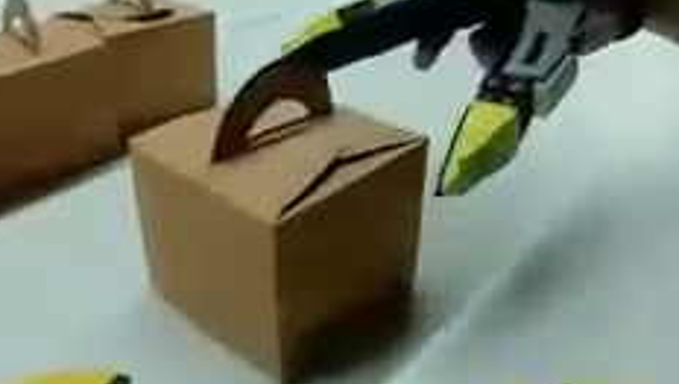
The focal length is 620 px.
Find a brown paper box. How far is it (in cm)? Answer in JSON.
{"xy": [285, 238], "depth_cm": 20.9}
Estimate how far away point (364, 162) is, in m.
0.246
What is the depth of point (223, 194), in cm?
22.0
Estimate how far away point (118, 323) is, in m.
0.268
